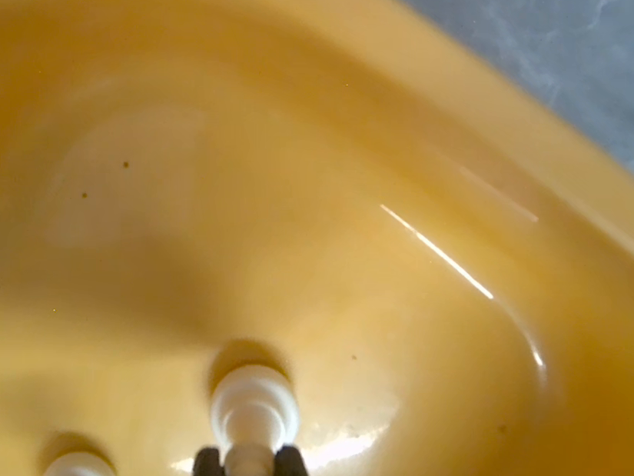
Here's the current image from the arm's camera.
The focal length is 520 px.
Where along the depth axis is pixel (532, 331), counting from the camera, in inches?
I'd say 4.9in.
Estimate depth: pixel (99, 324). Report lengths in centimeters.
Approximately 11.2cm.
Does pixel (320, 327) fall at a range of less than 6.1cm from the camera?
nope
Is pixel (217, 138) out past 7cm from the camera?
yep
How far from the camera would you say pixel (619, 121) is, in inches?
It's roughly 4.7in from the lens.
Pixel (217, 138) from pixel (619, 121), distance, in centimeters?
That's roughly 8.7cm.
